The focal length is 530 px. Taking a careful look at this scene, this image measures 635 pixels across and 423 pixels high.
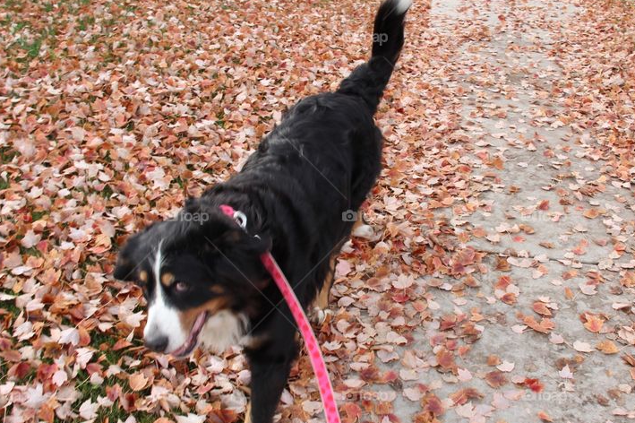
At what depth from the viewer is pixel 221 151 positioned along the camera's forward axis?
230 inches

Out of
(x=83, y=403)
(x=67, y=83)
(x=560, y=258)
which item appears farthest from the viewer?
(x=67, y=83)

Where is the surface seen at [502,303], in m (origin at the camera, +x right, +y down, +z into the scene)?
(1.48, 0.73, 4.12)

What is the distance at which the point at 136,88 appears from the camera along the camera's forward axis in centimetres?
693

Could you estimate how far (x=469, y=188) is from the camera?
18.7 ft

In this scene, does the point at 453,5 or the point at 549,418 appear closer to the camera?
the point at 549,418

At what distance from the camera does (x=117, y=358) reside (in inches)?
137

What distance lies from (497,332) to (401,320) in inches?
28.2

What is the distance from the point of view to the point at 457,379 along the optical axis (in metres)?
3.50

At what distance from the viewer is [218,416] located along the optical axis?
10.4ft

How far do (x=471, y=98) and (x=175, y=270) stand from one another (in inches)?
269

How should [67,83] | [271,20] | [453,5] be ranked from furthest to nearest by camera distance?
[453,5] → [271,20] → [67,83]

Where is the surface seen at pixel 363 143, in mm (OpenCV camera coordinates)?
(359, -525, 4148)

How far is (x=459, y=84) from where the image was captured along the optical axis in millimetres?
8720

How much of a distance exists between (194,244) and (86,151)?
3606mm

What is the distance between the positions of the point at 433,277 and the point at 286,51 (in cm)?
578

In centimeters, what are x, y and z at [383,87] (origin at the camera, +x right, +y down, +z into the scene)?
(57, -106, 458)

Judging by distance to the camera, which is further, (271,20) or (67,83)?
(271,20)

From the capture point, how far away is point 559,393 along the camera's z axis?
3329 millimetres

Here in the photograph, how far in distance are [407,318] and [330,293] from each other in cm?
65

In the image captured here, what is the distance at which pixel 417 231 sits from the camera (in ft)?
16.3

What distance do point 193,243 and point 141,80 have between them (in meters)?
5.36

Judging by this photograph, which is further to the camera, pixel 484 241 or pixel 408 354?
pixel 484 241
